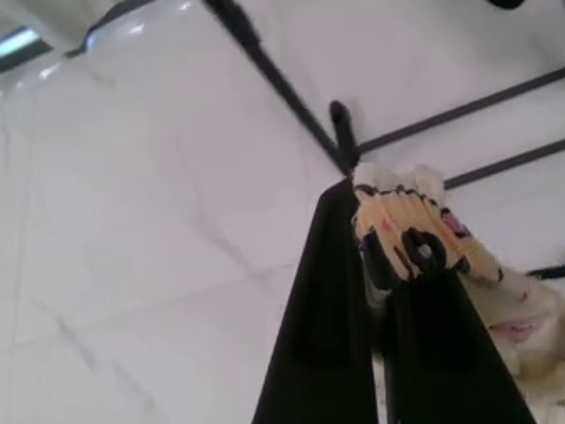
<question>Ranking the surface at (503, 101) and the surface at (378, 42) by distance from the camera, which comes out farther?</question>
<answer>The surface at (378, 42).</answer>
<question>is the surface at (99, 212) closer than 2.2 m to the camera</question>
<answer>Yes.</answer>
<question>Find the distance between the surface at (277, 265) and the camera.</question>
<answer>Approximately 1.11 m.</answer>
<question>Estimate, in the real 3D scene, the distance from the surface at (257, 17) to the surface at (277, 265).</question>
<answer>Approximately 0.67 m.</answer>
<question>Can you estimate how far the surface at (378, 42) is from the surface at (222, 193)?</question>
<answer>Approximately 0.49 m.</answer>
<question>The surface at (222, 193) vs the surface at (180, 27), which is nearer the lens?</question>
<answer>The surface at (222, 193).</answer>
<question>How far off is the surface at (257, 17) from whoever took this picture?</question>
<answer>Approximately 1.40 m.</answer>
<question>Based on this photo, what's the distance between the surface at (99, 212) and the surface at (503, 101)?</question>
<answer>Approximately 0.96 m.</answer>
